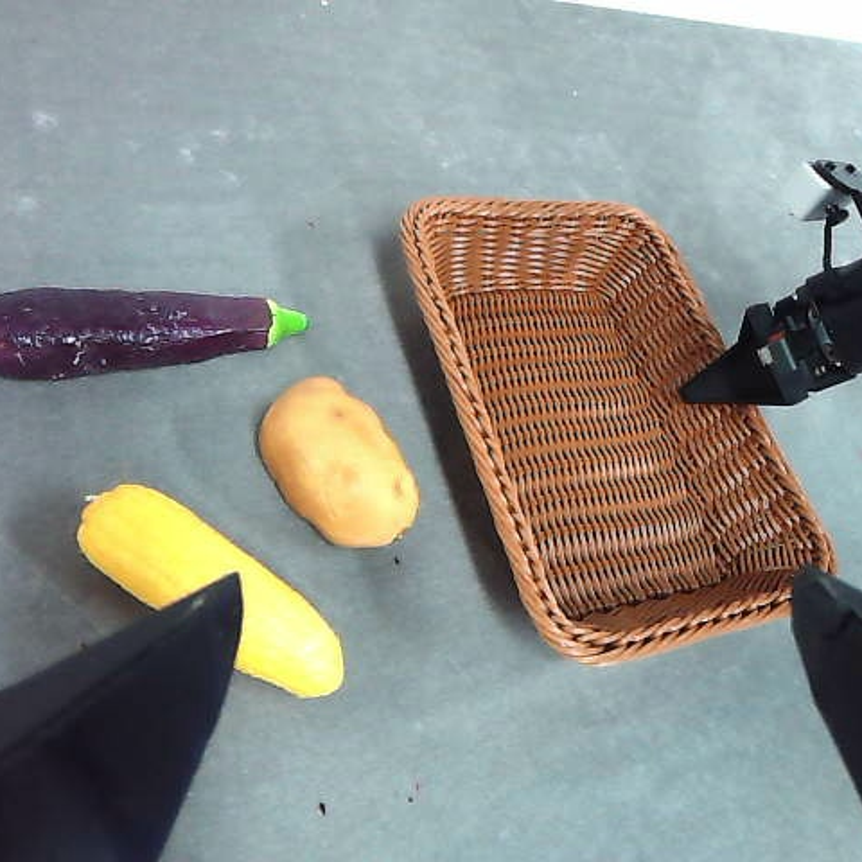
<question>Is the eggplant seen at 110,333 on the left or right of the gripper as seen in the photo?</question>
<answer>My answer: left.</answer>
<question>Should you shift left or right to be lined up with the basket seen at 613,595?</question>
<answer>Right, that's it.</answer>
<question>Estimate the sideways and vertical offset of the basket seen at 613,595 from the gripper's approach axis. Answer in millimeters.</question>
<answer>You'd move 53 millimeters right and 176 millimeters down.</answer>
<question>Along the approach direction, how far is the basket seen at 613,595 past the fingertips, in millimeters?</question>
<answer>Around 286 millimeters to go.</answer>
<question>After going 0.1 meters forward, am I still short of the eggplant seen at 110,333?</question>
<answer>yes</answer>
